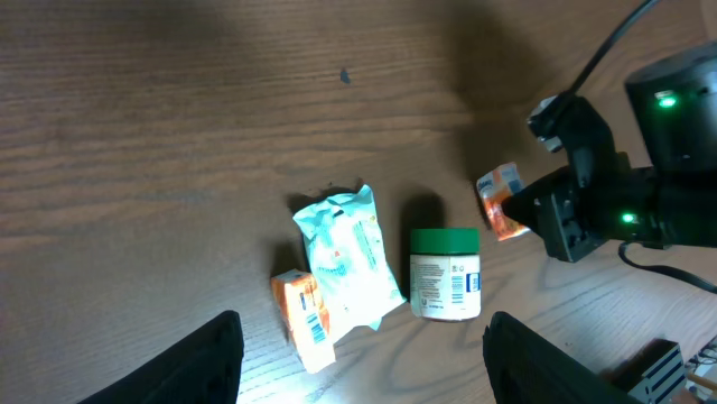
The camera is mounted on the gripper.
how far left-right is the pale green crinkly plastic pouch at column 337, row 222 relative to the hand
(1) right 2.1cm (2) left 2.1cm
2

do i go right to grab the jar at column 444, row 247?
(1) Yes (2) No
1

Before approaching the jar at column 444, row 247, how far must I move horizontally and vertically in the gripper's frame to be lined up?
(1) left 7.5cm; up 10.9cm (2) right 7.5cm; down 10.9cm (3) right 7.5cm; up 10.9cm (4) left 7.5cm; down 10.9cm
2

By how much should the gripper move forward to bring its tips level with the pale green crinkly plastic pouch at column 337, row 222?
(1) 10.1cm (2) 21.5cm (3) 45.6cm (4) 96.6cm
2

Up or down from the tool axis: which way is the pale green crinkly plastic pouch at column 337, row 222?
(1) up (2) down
2

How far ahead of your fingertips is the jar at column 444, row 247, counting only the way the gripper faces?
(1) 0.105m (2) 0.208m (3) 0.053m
2

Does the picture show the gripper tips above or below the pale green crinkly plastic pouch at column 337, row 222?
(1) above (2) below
2

